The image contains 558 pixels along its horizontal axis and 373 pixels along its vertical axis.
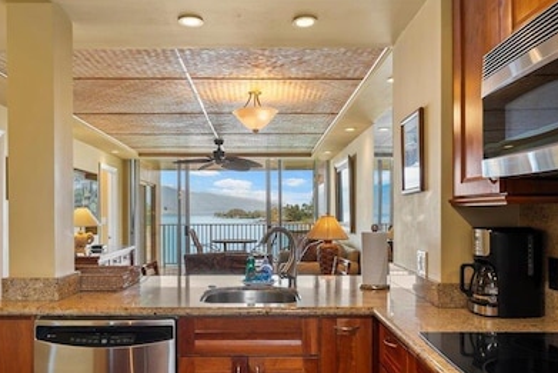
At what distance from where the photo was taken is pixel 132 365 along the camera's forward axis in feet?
6.62

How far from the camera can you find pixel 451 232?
216 centimetres

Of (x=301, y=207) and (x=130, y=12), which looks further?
(x=301, y=207)

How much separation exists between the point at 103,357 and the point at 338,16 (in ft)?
6.55

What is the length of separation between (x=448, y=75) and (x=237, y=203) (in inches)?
311

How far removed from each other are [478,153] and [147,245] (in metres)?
8.50

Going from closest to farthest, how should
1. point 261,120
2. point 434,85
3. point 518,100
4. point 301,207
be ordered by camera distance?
1. point 518,100
2. point 434,85
3. point 261,120
4. point 301,207

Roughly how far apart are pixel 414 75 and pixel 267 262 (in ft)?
4.37

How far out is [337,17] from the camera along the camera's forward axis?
2539mm

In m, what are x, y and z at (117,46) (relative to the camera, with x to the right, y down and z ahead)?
(-0.96, -0.82, 2.86)

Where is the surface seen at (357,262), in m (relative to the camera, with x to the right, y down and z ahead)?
(0.90, 0.88, 5.48)

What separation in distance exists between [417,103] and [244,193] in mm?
7437

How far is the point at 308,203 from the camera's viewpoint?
31.6ft

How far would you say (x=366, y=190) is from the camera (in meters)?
6.03

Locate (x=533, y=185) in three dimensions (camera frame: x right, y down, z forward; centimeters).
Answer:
(87, 0, 166)

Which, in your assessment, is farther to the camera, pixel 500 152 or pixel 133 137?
pixel 133 137

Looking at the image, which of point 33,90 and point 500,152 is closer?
point 500,152

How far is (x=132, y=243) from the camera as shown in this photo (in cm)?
911

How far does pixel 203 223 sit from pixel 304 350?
808 cm

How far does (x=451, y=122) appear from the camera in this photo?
2.14 metres

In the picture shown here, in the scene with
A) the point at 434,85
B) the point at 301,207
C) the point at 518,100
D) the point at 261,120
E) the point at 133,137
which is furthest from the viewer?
the point at 301,207

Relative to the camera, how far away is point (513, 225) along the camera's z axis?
2.16 meters

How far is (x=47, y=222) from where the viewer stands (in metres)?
2.29
